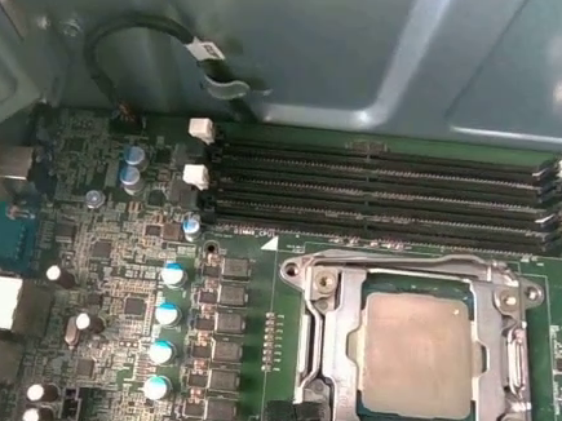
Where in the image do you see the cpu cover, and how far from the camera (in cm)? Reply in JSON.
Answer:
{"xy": [318, 340], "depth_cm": 18.6}

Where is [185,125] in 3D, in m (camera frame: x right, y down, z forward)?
(-0.041, -0.036, 0.217)

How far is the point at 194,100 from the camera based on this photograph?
0.688 feet

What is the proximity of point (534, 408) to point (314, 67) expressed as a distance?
0.488 feet

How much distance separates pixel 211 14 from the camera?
16.8 centimetres

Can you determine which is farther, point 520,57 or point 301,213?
point 301,213

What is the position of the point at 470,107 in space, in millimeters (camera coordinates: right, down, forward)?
(73, -39, 201)

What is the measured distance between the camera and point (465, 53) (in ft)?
0.564

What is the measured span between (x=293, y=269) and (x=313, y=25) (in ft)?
0.291

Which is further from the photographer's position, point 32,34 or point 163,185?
point 163,185

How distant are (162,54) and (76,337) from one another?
108 mm

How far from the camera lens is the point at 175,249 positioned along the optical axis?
0.199 m

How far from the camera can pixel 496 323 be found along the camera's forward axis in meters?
0.190

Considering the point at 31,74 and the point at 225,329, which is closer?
the point at 31,74

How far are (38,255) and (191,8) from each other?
0.109 meters

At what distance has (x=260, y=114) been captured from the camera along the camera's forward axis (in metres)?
0.220

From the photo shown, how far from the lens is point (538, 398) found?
0.189m

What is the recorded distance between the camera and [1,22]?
0.457ft
